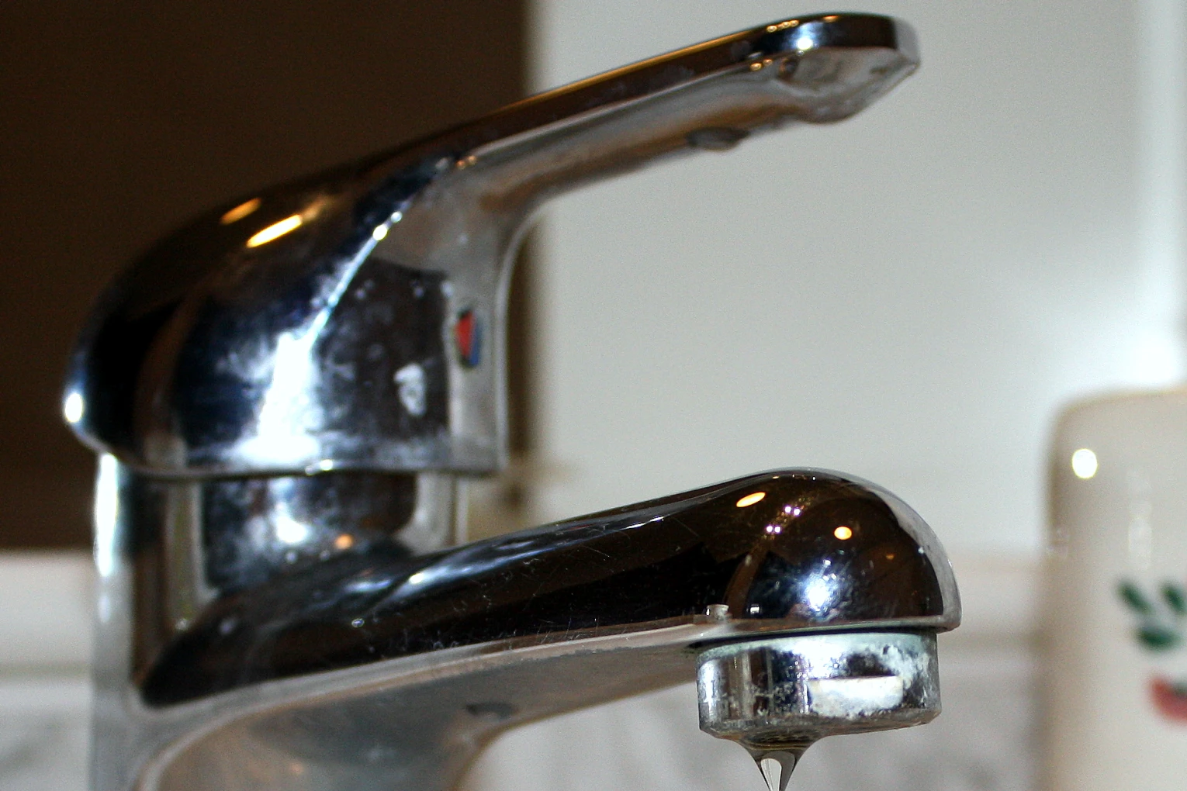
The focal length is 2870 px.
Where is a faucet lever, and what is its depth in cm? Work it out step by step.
Location: (412, 267)
Edges: (90, 441), (894, 22)
Span in pixels = √((894 − 90)² + (441 − 22)²) = 907 px
Real span ≈ 13.4 cm
Distance = focal length × real span / span in pixels = 2870 × 13.4 / 907 = 42.4 cm
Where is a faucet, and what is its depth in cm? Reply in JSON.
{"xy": [377, 582], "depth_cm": 40.5}
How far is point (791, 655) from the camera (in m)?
0.36
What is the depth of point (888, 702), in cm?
36.8
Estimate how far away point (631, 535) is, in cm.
37.7
